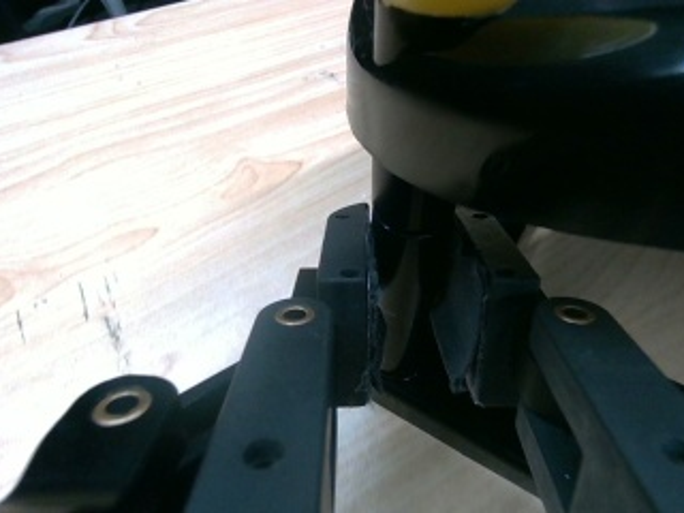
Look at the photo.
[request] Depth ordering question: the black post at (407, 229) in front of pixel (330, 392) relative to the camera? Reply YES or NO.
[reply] NO
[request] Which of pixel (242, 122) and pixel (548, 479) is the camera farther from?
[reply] pixel (242, 122)
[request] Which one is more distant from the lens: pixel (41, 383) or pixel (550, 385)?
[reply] pixel (41, 383)
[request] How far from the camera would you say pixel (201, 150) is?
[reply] around 21.9 cm
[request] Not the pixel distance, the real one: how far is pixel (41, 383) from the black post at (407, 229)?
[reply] around 13.2 cm
